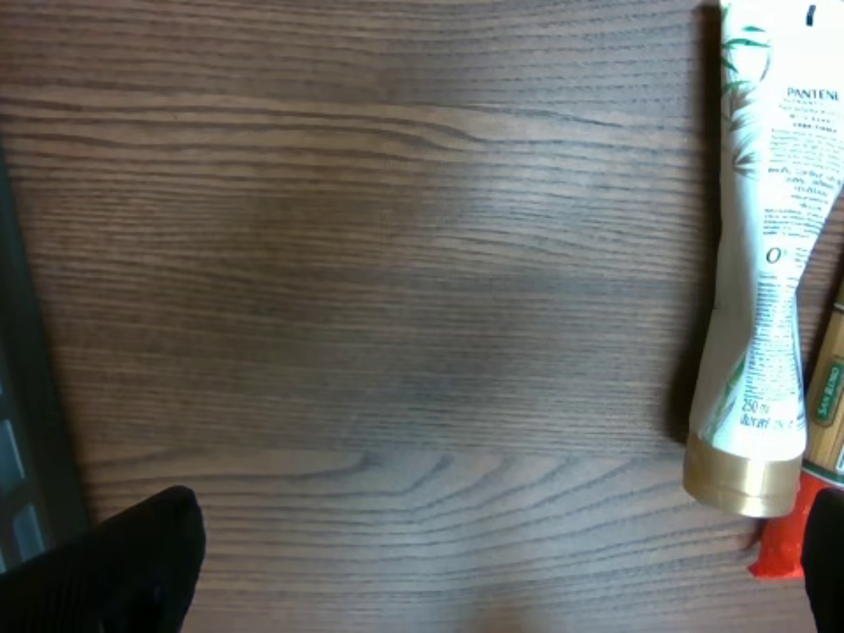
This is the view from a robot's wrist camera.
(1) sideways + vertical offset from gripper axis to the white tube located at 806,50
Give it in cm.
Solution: right by 12.3, up by 6.9
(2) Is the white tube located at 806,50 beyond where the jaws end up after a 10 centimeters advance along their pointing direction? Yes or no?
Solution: Yes
